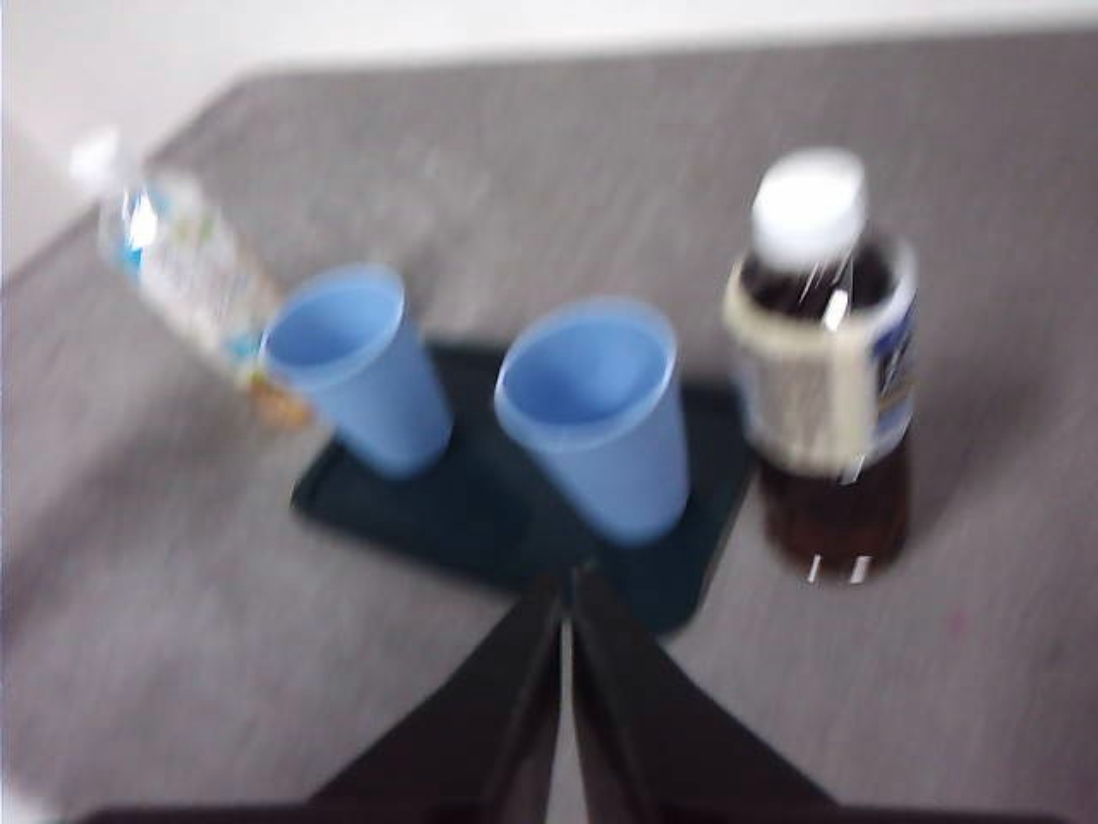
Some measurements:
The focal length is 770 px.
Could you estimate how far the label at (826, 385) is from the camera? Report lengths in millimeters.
Approx. 254 mm.
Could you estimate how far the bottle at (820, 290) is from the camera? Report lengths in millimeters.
Approx. 244 mm.
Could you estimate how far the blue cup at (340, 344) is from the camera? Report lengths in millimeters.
Approx. 455 mm.
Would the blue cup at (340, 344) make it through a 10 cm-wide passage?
Yes.
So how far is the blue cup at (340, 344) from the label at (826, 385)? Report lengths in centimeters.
Approx. 29.7 cm.
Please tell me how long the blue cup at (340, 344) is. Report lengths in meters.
Approx. 0.120 m.
